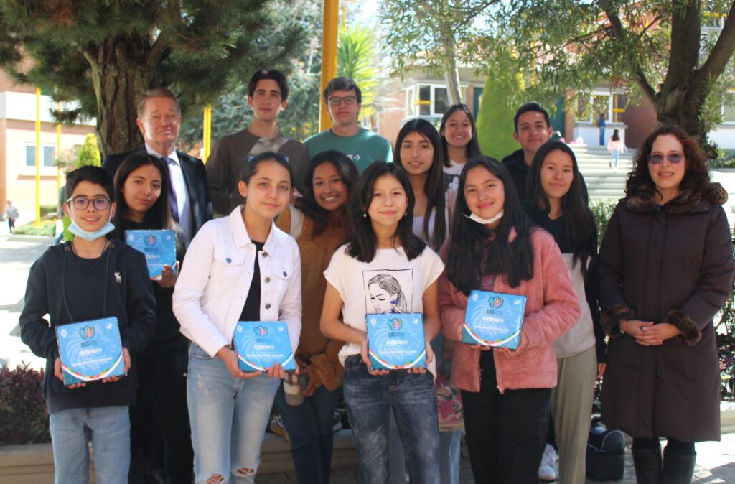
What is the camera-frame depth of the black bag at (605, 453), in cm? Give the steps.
Edges: (598, 416), (594, 481)
Real size across the view ≈ 39.9 cm
Size in pixels = √((598 − 594)² + (481 − 416)²) = 65 px
Focal length ≈ 690 px
Distance = focal length × real size ÷ size in pixels = 690 × 39.9 ÷ 65 = 423.6 cm
